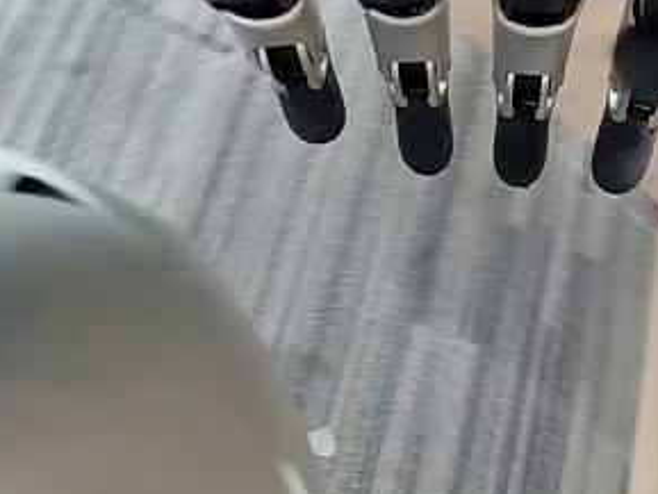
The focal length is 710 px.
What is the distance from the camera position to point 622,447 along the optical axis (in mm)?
691

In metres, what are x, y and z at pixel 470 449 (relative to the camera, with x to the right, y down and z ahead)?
(0.132, 0.193, 0.652)

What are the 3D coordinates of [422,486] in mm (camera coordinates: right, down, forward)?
(84, 220, 632)

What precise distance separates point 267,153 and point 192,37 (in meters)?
0.120

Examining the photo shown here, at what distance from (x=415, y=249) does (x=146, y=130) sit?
0.256m

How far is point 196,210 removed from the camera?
0.663m

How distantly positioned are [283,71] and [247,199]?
20.61 inches

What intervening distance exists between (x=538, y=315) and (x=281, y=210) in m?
0.277

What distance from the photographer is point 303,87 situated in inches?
6.47

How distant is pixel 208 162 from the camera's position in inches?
26.78

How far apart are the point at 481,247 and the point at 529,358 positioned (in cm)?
12.5

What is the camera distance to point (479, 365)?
68.2cm

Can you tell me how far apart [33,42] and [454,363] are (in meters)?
0.447

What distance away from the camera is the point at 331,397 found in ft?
2.097

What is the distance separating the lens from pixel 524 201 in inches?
29.62

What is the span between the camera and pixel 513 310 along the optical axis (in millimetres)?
710

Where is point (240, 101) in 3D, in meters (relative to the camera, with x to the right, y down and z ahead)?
(-0.076, -0.130, 0.706)

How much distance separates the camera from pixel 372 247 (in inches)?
27.35
